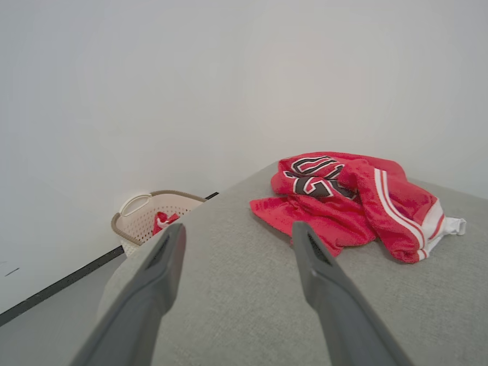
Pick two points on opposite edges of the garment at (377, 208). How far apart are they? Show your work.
True size ~ 21.9 cm
Edge pixels: (269, 197), (446, 215)
Size in the image = sqrt((446 - 269)**2 + (215 - 197)**2) = 178 px
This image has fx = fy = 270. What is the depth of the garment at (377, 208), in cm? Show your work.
Depth = focal length * true size / size in the image = 270 * 21.9 / 178 = 33.2 cm
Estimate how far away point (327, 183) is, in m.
0.343
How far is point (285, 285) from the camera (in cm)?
28.2
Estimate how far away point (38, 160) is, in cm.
56.0
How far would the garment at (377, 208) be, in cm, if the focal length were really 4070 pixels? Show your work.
Depth = focal length * true size / size in the image = 4070 * 21.9 / 178 = 500.7 cm
